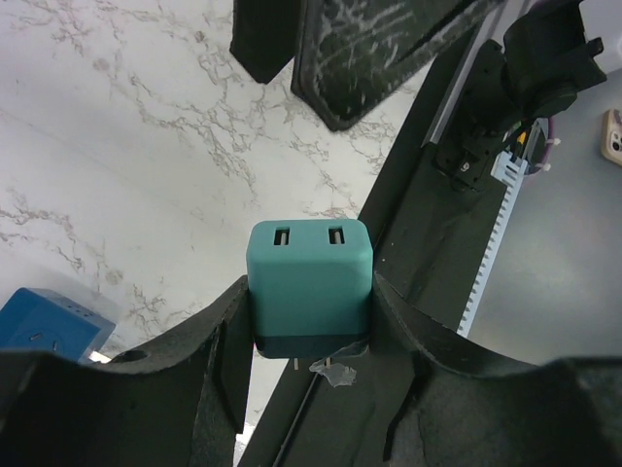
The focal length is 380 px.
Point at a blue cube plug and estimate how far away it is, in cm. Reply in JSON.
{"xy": [309, 267], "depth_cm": 11.8}
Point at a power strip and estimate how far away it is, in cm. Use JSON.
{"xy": [506, 170], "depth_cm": 45.8}
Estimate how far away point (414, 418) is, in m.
0.077
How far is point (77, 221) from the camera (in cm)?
31.8
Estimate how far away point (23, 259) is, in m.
0.302
